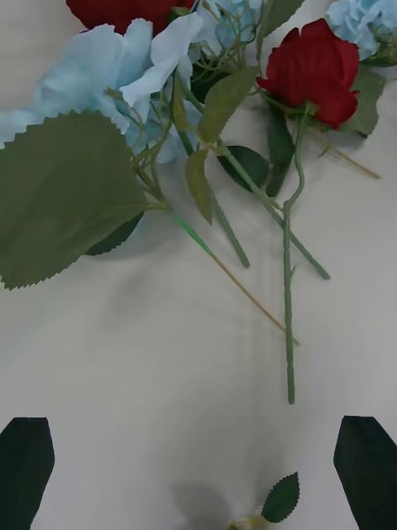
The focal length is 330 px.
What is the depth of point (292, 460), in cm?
29.7
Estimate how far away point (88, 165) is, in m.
0.149
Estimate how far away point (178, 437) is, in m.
0.264
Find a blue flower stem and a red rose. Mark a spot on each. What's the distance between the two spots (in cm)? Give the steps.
Blue flower stem: at (184, 137), depth: about 25.2 cm
Red rose: at (316, 65), depth: about 25.6 cm
Difference in the image plane: about 12.1 cm
Depth difference = 25.6 - 25.2 = 0.4 cm
Distance = sqrt(difference in the image plane^2 + depth difference^2) = sqrt(12.1^2 + 0.4^2) = 12.1 cm
